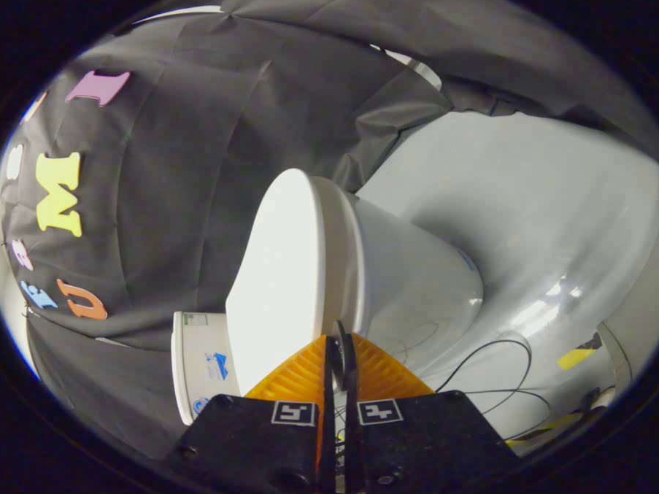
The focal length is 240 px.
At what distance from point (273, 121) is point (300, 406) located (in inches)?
34.52

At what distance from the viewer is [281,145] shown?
791 millimetres

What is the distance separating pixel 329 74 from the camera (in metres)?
0.56

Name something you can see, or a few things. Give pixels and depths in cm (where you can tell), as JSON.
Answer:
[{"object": "pale grey floor", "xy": [524, 197]}, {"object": "glossy white ceramic toilet bowl", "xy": [420, 284]}, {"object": "black cloth wall", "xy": [195, 160], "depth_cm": 69.6}, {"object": "white rectangular tank", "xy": [198, 364], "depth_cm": 41.3}, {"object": "smooth white plastic toilet lid", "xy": [276, 270]}]

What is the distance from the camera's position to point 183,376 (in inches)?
14.29

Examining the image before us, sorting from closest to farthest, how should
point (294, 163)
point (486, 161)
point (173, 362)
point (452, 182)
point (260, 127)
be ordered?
1. point (173, 362)
2. point (486, 161)
3. point (452, 182)
4. point (260, 127)
5. point (294, 163)

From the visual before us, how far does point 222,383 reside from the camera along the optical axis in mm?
396

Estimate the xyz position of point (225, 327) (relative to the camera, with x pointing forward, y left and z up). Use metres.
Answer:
(0.553, 0.282, -0.247)

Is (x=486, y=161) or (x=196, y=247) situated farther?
(x=196, y=247)

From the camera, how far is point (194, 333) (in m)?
0.49

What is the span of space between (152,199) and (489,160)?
3.729 ft

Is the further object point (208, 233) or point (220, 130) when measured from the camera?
point (208, 233)

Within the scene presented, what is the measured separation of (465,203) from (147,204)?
3.573 feet

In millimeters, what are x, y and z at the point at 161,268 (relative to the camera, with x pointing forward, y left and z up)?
(906, 804, -118)

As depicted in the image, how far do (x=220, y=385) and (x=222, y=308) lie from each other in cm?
96.7

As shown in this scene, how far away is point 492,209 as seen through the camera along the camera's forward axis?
46.6cm

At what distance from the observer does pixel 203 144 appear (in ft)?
2.20

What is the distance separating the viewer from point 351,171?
955mm
